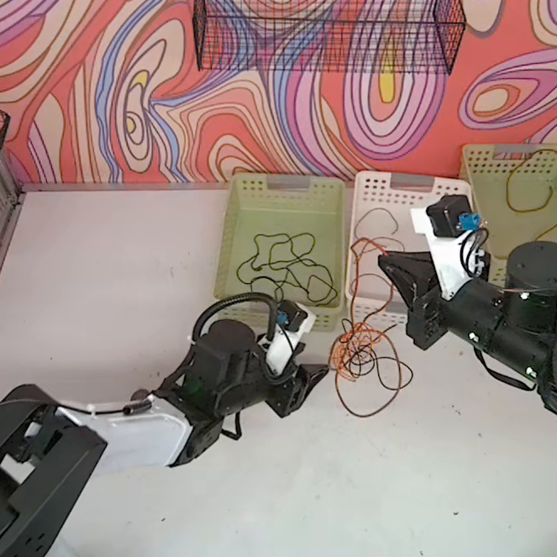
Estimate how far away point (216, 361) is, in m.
0.691
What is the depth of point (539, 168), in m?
1.246
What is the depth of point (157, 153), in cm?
122.4
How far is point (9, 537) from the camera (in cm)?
43.8
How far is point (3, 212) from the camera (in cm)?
124.5
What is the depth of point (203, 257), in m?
1.103
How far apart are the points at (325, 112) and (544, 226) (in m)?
0.455
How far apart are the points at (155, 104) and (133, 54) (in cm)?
10.7
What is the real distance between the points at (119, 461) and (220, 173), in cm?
77.7
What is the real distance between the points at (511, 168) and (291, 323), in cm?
70.4
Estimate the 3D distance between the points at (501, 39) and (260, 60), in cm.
41.7
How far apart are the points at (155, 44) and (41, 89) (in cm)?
22.9
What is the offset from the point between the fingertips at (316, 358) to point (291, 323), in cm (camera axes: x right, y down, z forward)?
-3.8, -6.4, -11.6
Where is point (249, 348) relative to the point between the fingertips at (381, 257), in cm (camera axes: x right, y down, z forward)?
-14.6, 10.6, 4.8
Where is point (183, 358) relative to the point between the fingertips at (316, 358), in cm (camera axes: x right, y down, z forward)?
-16.8, -2.7, -14.9
